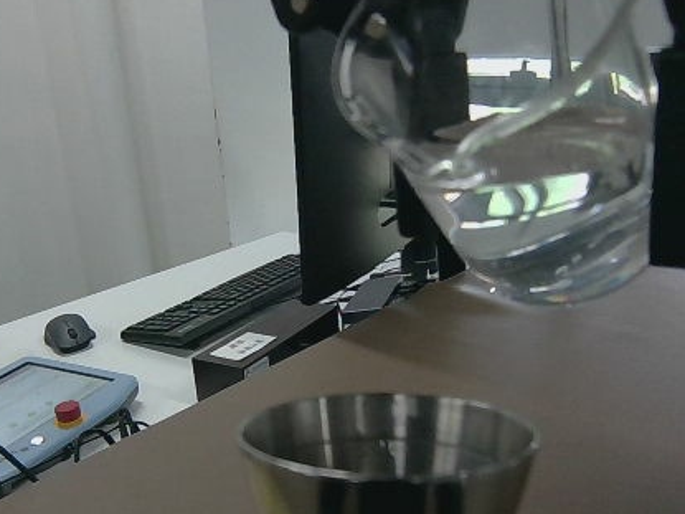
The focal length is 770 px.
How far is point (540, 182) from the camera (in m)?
0.14
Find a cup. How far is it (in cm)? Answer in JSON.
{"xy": [489, 58], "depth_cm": 13.6}
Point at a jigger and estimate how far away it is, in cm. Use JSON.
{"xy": [390, 491], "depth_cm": 14.7}
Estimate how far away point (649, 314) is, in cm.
89.6
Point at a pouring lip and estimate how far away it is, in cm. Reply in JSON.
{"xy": [522, 455], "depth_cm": 19.3}
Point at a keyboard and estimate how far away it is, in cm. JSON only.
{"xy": [207, 314], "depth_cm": 121.6}
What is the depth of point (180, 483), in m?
0.63
